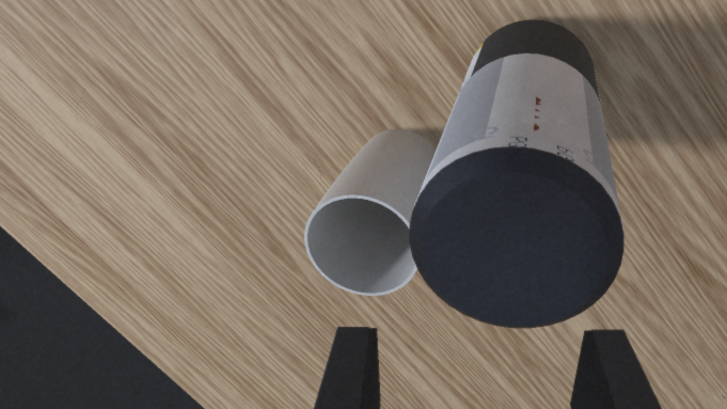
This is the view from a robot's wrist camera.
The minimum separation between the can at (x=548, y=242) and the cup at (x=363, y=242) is 2.5 centimeters.
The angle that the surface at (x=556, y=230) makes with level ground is 0 degrees.
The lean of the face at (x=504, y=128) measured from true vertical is 0 degrees.
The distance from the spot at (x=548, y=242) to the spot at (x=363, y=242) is 14.0 centimeters.
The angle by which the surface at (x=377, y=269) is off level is 89 degrees.
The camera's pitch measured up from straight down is 34 degrees.
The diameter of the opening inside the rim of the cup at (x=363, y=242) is 4.3 centimeters.
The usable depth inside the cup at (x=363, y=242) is 6.7 centimeters.
